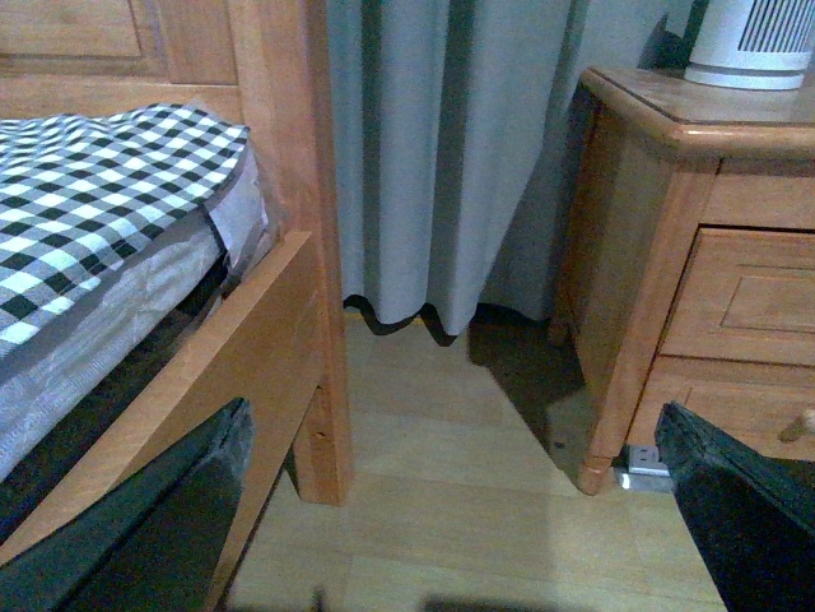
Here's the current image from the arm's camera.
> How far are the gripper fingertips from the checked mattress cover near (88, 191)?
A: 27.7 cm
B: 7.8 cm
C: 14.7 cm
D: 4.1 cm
A
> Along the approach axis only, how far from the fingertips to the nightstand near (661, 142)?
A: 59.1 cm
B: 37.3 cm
B
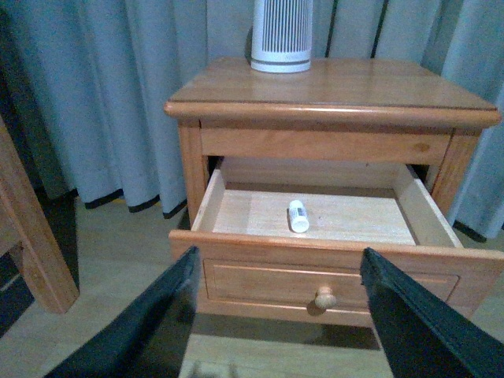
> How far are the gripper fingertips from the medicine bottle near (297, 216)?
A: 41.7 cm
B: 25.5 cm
A
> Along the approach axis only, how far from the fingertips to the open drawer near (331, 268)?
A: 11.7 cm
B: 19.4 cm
B
